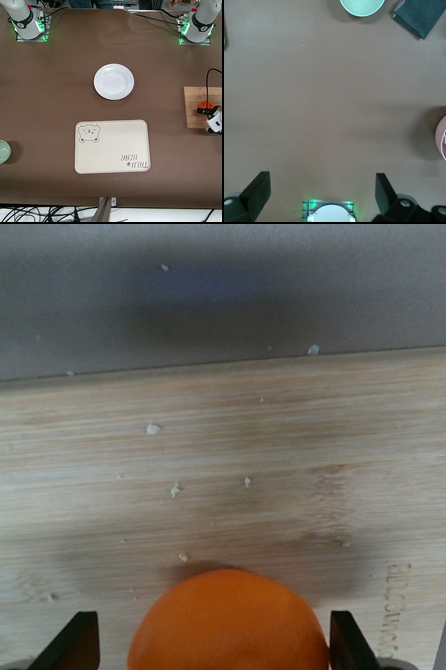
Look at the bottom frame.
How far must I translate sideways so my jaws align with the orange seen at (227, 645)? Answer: Right by 0.6 cm
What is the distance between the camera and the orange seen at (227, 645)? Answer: Approximately 12.6 cm
